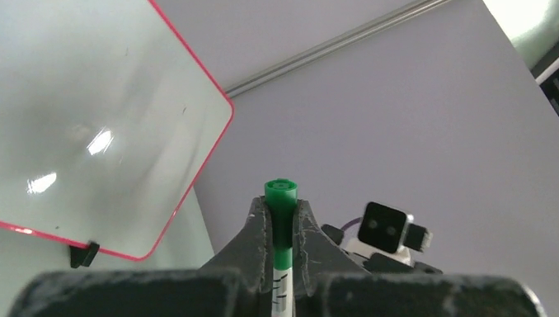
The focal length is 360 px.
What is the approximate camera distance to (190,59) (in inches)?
20.12

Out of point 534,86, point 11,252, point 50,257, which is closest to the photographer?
point 11,252

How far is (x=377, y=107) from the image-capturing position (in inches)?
37.15

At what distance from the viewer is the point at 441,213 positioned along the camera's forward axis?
0.846 metres

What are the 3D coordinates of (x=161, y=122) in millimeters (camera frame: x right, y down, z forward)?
(-166, -50, 503)

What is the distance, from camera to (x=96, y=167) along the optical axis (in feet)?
1.448

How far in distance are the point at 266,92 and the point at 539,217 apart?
2.476 feet

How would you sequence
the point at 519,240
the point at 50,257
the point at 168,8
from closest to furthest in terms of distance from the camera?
the point at 50,257, the point at 168,8, the point at 519,240

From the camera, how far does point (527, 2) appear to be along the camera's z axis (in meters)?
1.519

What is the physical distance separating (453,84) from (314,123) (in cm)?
37.5

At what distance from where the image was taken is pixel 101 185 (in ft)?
1.495

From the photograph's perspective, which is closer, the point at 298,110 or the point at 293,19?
the point at 293,19

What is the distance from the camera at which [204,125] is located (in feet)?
1.900

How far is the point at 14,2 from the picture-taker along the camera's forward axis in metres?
0.318

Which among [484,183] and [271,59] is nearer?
[484,183]

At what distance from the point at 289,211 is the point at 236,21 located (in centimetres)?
77.6

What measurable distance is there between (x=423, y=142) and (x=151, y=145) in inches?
26.53

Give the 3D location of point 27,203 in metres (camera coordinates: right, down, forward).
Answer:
(-0.269, 0.048, 0.384)

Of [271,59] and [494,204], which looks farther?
[271,59]

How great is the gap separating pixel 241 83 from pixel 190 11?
1.024 ft

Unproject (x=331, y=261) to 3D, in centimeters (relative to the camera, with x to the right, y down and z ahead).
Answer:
(1.2, 2.4, 8.1)

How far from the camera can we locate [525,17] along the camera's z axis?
1625 mm

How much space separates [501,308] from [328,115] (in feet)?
3.131
